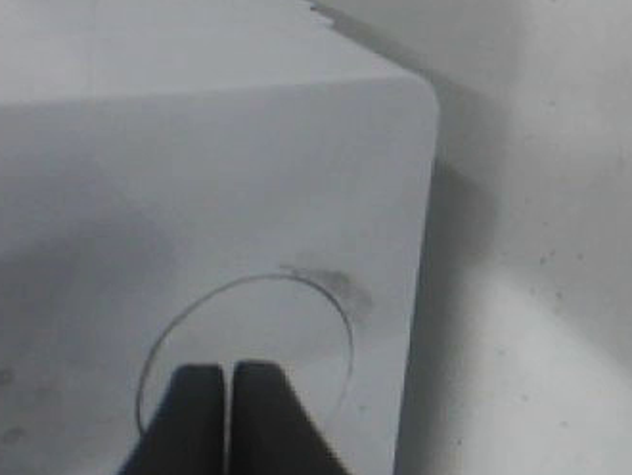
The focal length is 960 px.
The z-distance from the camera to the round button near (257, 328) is 5.5 in.
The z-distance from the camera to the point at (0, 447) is 5.0 in.
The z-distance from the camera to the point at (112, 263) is 4.9 in.
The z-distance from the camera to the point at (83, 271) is 4.8 in.
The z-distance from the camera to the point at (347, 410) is 6.1 in.
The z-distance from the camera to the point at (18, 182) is 4.5 in.
